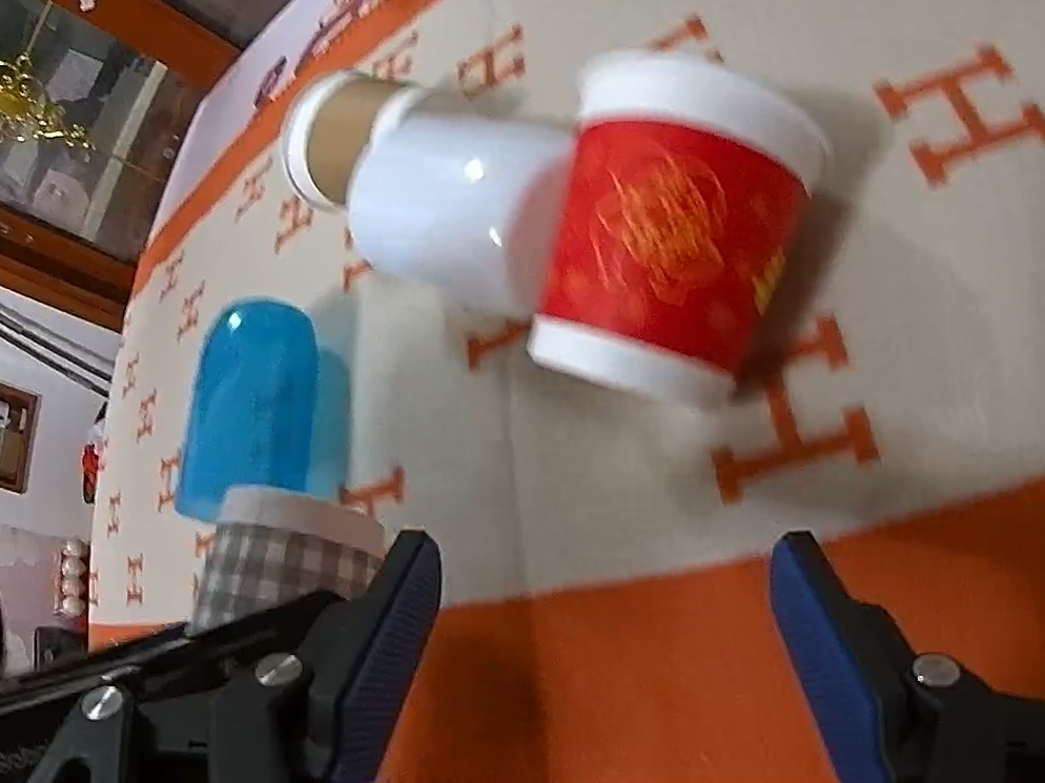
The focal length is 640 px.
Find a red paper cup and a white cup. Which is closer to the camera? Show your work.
Red paper cup: pixel (698, 169), depth ≈ 13.6 cm
White cup: pixel (453, 202), depth ≈ 19.3 cm
Comparison: 13.6 < 19.3
Answer: red paper cup
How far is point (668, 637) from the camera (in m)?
0.165
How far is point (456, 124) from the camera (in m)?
0.209
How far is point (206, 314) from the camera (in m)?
0.427
